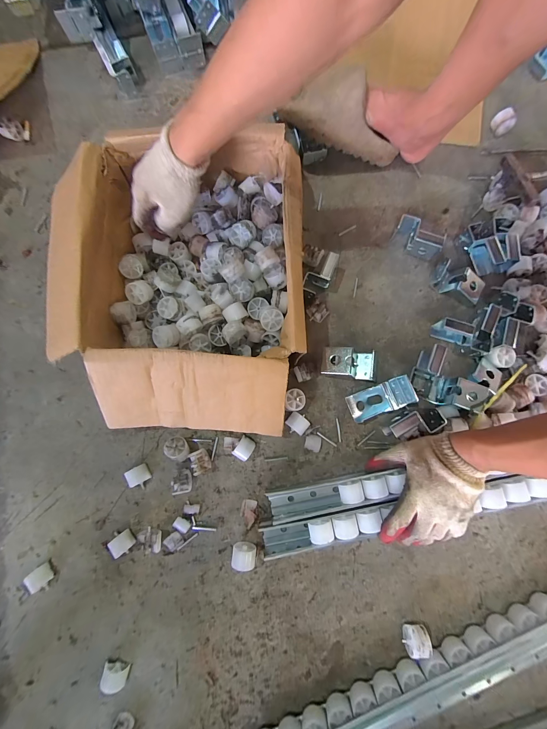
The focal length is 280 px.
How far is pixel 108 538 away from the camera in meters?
0.439

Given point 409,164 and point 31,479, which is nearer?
point 31,479

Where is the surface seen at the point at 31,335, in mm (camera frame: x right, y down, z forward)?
(-431, -51, 503)

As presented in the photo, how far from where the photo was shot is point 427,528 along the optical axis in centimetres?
38.2

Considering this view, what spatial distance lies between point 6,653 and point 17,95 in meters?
1.011

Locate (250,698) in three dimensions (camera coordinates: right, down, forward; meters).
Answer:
(-0.033, 0.473, 0.400)

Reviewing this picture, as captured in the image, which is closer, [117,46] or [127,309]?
[127,309]

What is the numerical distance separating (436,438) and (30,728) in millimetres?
698

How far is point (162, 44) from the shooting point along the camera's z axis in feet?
1.840

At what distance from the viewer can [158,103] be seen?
0.595 m

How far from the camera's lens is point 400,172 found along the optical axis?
1.781 feet

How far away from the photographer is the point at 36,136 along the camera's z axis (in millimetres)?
581

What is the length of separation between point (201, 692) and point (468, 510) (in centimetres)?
45.0

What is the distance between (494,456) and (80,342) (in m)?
0.512

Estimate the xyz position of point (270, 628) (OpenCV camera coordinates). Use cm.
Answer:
(-0.5, 38.9, 41.6)

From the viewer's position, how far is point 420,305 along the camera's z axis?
1.640ft

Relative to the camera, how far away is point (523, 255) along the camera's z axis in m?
0.487

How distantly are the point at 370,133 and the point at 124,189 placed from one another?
0.418 metres

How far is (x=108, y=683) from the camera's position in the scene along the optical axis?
15.53 inches

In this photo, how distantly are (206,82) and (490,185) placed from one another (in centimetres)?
52.8

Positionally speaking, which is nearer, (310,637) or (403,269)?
(310,637)
